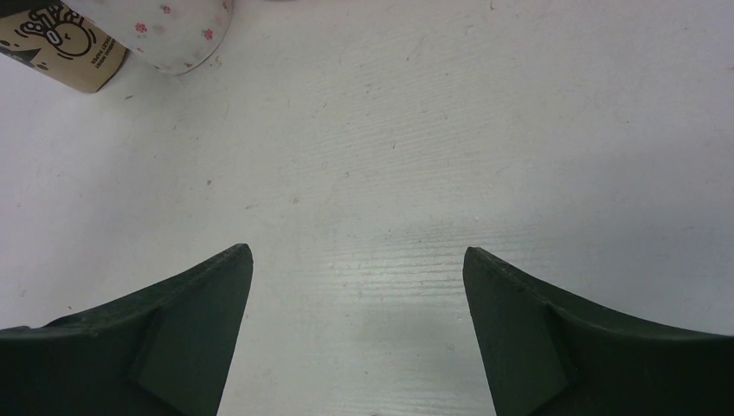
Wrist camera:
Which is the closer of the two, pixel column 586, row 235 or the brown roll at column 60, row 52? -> Closer: pixel column 586, row 235
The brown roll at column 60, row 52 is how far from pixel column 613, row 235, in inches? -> About 20.4 in.
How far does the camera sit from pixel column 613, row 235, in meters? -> The depth is 0.188 m.
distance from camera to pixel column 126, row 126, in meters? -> Around 0.395 m.
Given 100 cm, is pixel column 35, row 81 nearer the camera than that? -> yes
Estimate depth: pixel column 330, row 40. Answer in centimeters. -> That's 30.8 cm.
